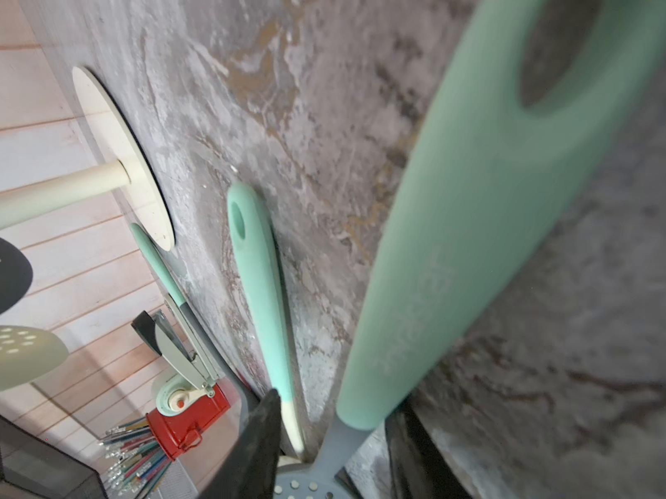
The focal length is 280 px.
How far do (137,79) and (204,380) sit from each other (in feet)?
1.460

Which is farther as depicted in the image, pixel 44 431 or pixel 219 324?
pixel 44 431

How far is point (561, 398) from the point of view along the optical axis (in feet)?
0.165

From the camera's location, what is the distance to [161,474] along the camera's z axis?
492 millimetres

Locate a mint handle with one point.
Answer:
(463,224)

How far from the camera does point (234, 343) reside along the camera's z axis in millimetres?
253

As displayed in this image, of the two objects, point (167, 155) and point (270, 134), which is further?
point (167, 155)

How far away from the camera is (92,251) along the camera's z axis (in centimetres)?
44.3

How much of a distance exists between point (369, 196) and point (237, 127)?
0.172 ft

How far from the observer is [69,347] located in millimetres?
496

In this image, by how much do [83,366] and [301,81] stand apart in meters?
0.704

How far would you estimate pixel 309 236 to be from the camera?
86 mm

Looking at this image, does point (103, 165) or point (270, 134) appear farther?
point (103, 165)

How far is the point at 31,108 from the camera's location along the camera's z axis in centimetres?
32.3

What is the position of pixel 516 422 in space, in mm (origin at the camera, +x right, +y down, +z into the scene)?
(40, 35, 61)

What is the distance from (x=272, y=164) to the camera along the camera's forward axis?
83mm

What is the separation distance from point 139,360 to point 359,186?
2.416 ft

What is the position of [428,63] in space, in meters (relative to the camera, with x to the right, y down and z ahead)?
(0.014, -0.026, 0.041)
